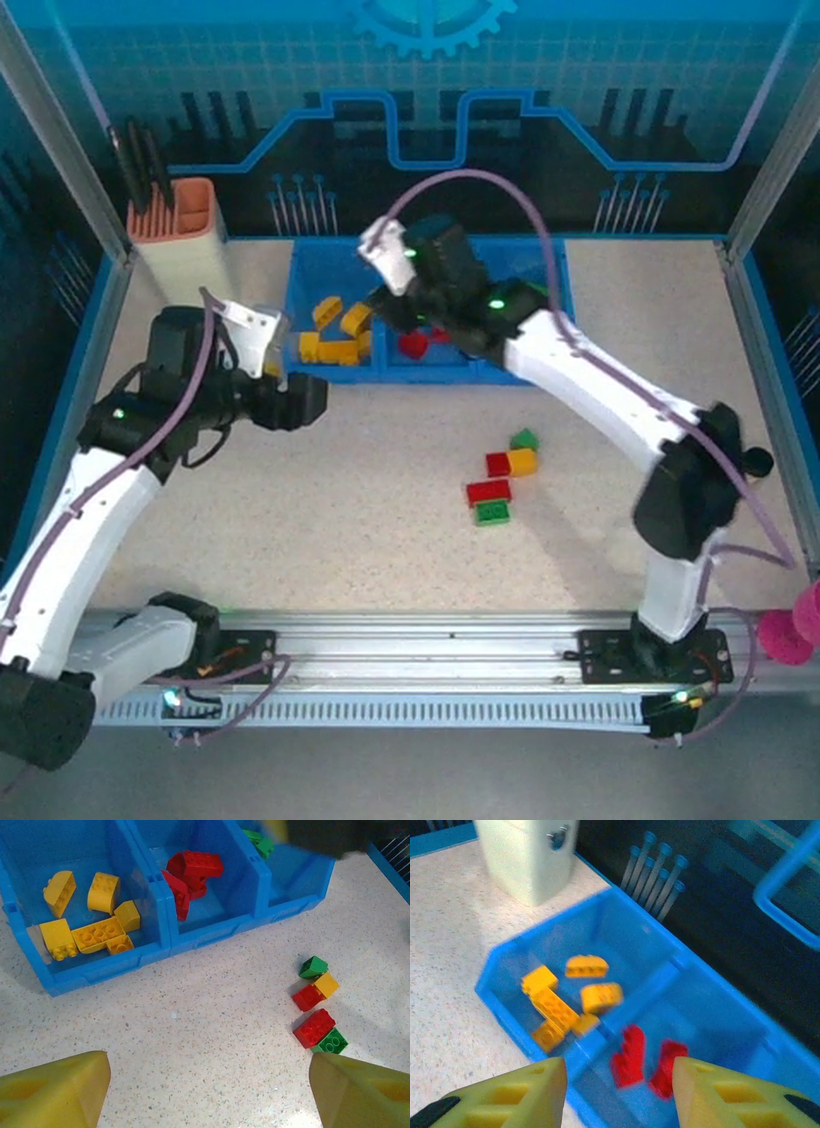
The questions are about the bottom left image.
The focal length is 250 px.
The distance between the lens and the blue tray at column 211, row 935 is 14.2 inches.
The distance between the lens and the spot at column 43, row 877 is 14.8 inches.
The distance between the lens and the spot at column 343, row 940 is 19.6 inches.
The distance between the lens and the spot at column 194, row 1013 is 14.1 inches.
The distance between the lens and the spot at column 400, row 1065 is 16.3 inches.
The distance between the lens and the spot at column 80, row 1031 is 12.2 inches.
